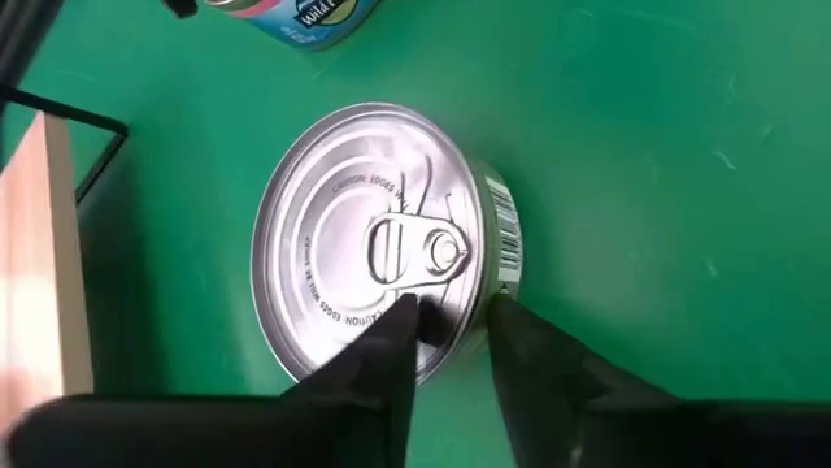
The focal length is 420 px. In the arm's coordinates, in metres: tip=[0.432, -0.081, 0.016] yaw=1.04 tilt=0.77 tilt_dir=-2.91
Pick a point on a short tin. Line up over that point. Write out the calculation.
Short tin: pixel (378, 247)
Going straight down, the gripper lands at: (457, 311)
Gap right in the picture ≈ -0.018 m
Gap up in the picture ≈ 0.017 m
Picture right, in the arm's axes = (cos(yaw), sin(yaw)) = (cos(1.04), sin(1.04)) = (0.506, 0.862)
Picture up, in the arm's axes = (-sin(yaw), cos(yaw)) = (-0.862, 0.506)
Move = gap right * picture right + gap up * picture up = -0.018 * (0.506, 0.862) + 0.017 * (-0.862, 0.506) = (-0.024, -0.007) m
Goal = tip + move = (0.432, -0.081) + (-0.024, -0.007) = (0.408, -0.088) m
Length of the move = sqrt((-0.024)^2 + (-0.007)^2) = 0.025 m
Lined up already (within 0.02 m)? 0.025 >= 0.02, so no
